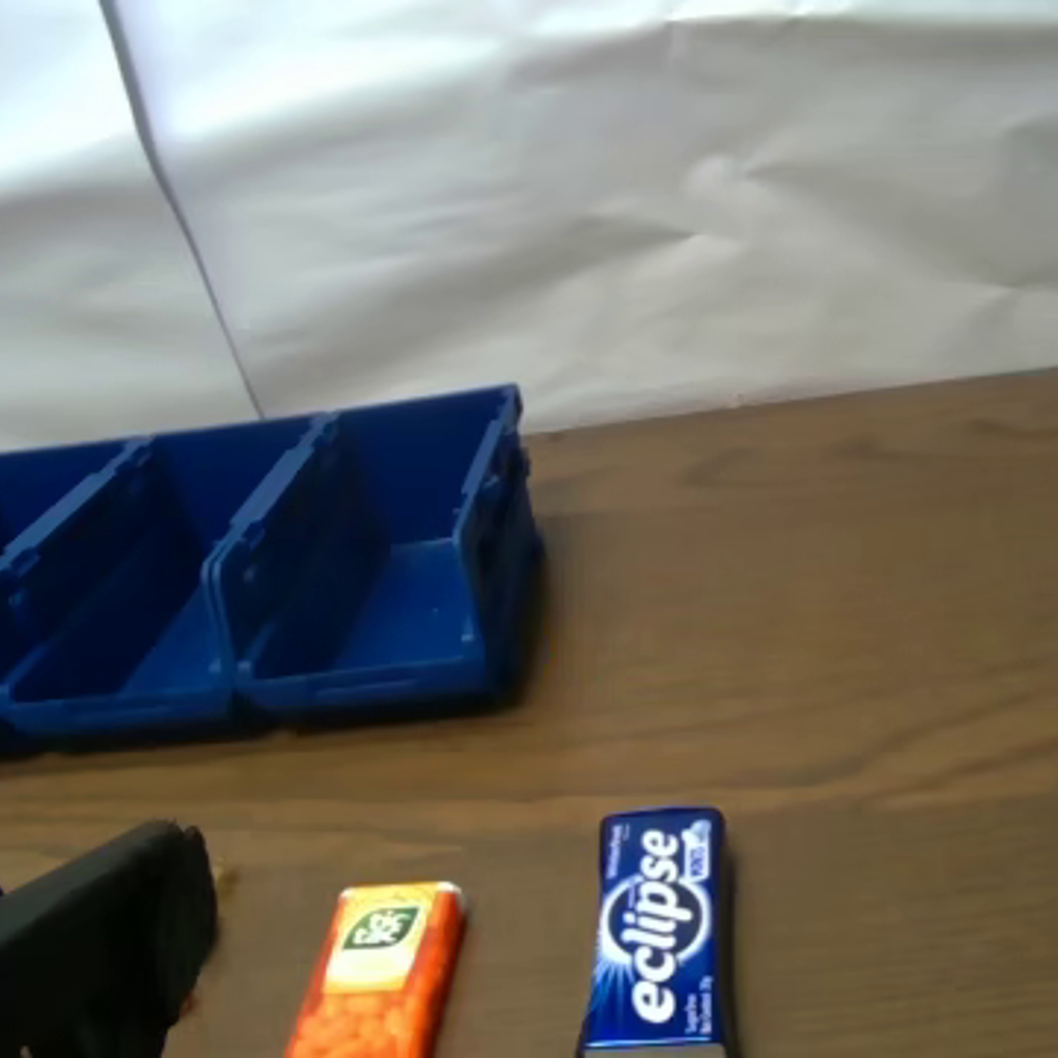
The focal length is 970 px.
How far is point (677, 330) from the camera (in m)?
0.583
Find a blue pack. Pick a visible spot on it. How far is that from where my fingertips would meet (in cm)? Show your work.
Where the fingertips would meet: pixel (670, 833), depth: about 9.9 cm
Blue pack: pixel (656, 927), depth: about 25.7 cm
Ahead = object depth - fingertip depth = 25.7 - 9.9 = 15.8 cm
Right of the fingertips: about -0.3 cm
Down from the fingertips: about 7.4 cm
Total distance = sqrt(ahead^2 + right^2 + down^2) = sqrt(15.8^2 + (-0.3)^2 + 7.4^2) = 17.4 cm
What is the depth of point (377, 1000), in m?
0.260
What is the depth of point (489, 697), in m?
0.395
